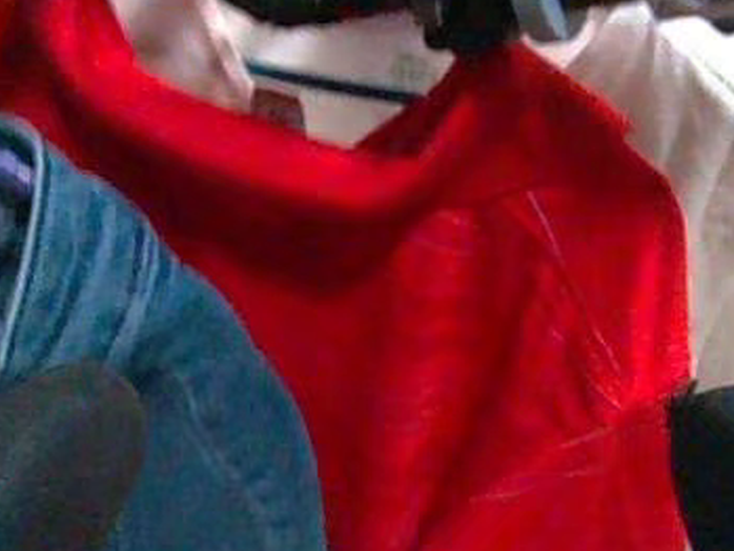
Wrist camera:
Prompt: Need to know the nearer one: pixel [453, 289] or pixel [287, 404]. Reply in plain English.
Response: Pixel [287, 404] is nearer the lens.

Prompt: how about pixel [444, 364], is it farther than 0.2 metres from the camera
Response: yep

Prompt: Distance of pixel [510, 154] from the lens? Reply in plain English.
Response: Depth: 0.340 metres.

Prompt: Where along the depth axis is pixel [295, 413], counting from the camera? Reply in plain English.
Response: Pixel [295, 413] sits about 0.258 metres away.

